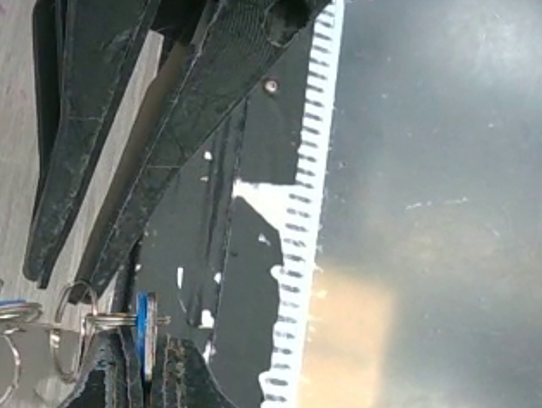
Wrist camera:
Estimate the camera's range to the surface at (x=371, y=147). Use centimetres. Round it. approx. 53cm
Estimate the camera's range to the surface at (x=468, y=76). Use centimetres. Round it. approx. 59cm
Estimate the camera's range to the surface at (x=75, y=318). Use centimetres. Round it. approx. 41cm
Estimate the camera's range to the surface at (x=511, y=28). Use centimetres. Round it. approx. 62cm
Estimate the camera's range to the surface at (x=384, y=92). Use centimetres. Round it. approx. 55cm
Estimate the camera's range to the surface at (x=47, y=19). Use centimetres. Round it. approx. 17cm
